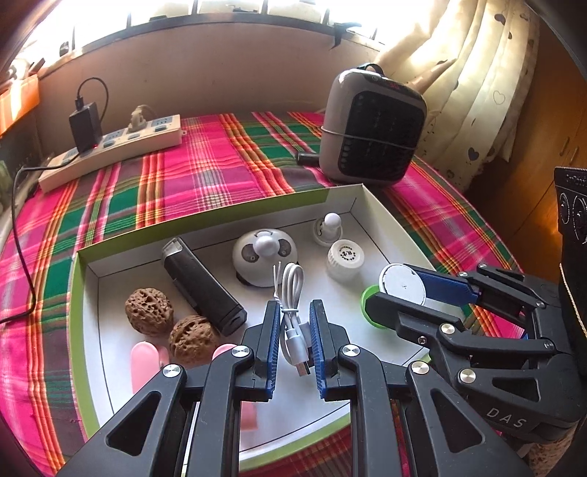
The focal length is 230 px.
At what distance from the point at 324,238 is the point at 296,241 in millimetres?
22

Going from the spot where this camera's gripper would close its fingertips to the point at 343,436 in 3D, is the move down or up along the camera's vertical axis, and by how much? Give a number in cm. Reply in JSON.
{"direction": "down", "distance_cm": 7.6}

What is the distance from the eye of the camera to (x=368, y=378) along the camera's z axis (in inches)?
2.44

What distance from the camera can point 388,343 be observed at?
0.140 metres

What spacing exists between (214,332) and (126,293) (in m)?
0.080

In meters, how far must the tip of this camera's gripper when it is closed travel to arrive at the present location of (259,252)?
0.042

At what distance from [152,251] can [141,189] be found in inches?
4.13

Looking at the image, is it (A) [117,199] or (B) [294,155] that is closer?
(A) [117,199]

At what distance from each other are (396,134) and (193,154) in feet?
0.793

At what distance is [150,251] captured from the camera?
5.48 inches

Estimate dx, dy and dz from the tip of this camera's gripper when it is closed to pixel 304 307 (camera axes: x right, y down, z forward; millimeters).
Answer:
(8, 4, 18)

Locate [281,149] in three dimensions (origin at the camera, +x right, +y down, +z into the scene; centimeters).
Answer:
(-1.7, -13.6, 28.6)

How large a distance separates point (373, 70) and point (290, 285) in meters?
0.264

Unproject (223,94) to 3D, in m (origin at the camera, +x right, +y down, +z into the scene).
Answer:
(-0.143, -0.320, 0.370)

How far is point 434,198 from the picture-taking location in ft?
0.936

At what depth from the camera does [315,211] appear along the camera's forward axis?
193mm

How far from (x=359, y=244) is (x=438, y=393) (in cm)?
15.1

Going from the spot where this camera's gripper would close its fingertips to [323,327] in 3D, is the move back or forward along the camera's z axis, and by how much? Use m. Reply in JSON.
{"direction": "back", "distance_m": 0.038}

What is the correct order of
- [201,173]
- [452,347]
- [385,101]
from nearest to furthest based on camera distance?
[452,347], [385,101], [201,173]

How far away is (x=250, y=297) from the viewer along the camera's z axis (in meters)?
0.146

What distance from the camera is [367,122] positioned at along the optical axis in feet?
0.621

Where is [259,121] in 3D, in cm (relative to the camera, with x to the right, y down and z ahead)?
(-6.0, -22.4, 34.7)

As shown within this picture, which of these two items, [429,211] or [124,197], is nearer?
[124,197]

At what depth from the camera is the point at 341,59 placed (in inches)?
14.66

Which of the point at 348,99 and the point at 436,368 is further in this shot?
the point at 348,99

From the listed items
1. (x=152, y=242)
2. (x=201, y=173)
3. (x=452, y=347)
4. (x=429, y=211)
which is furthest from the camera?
(x=429, y=211)

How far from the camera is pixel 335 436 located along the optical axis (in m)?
0.098
